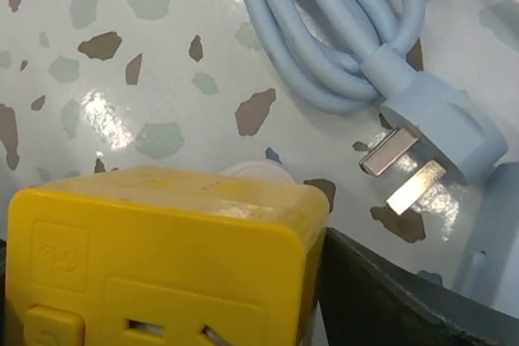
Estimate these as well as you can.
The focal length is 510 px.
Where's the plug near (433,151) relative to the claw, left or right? Right
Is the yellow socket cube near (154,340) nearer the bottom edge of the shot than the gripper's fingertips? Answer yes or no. Yes
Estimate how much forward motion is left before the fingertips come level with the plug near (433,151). Around 0.021 meters
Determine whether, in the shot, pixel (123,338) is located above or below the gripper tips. Below
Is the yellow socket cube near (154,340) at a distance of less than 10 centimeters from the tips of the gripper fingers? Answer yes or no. Yes
